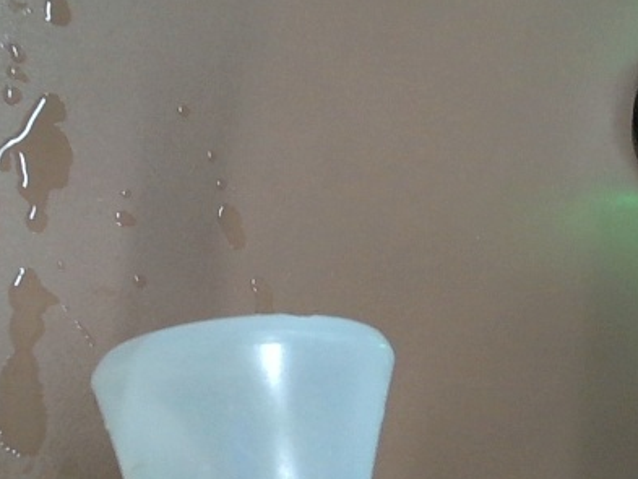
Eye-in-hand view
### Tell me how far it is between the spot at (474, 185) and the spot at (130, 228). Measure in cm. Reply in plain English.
The segment joining the spot at (474, 185) and the spot at (130, 228) has a length of 24.8cm.

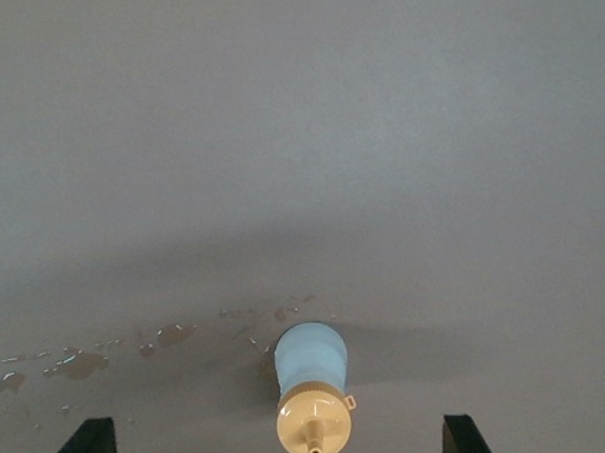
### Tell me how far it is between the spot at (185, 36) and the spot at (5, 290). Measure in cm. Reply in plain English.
The segment joining the spot at (185, 36) and the spot at (5, 290) has a length of 30.3cm.

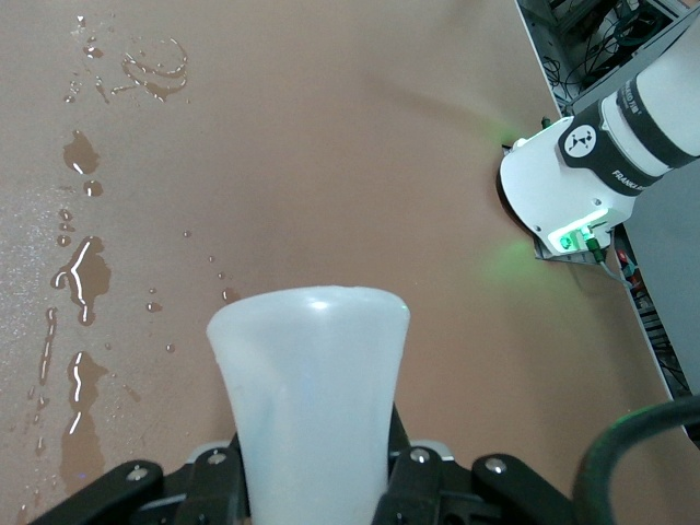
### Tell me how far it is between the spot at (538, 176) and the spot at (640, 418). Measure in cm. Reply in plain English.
The segment joining the spot at (538, 176) and the spot at (640, 418) has a length of 46.4cm.

